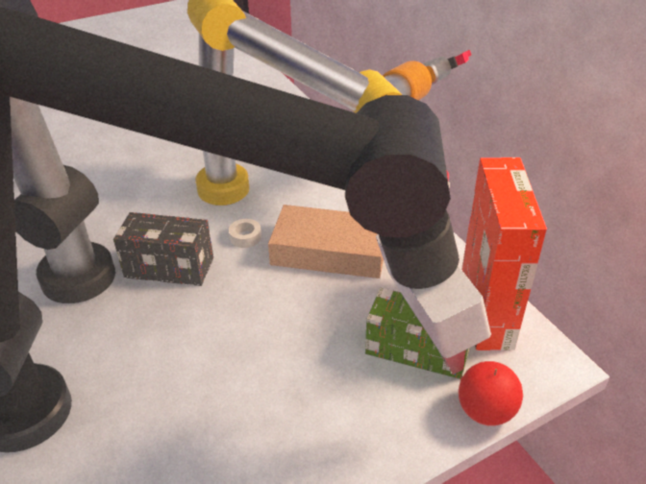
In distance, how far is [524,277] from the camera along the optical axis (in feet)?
2.802

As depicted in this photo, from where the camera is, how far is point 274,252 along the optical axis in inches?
41.92

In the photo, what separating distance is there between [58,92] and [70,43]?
0.126 ft

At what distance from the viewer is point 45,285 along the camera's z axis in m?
1.014

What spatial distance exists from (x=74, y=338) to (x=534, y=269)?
63.2 centimetres

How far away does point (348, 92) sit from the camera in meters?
1.014

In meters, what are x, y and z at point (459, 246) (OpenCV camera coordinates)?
(0.223, 0.007, 1.114)

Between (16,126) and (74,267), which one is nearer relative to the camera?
(16,126)

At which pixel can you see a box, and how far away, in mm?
[324,243], 1053 mm

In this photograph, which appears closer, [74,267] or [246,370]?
[246,370]

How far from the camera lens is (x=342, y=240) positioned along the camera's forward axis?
1057 millimetres

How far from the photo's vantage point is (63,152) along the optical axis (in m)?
1.331

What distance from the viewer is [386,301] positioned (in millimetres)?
923

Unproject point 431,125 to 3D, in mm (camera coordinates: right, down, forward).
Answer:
(93, -100, 586)

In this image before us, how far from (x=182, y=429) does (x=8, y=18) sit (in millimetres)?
526

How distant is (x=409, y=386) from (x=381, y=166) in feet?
1.466

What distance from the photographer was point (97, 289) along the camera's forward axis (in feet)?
3.380
